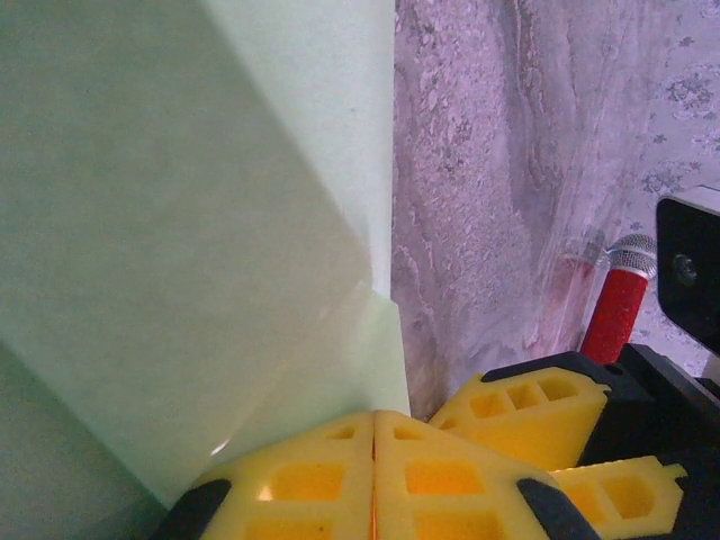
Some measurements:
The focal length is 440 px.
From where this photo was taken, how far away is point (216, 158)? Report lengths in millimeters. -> Depth: 55 millimeters.
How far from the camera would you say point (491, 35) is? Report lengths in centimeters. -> It's 11.1 centimeters away.
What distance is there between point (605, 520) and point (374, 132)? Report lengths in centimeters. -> Roughly 9.9 centimeters.
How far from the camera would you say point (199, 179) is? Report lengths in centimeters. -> About 5.4 centimeters from the camera.
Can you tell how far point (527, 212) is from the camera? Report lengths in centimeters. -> I'd say 17.8 centimeters.
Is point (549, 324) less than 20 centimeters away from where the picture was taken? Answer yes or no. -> no
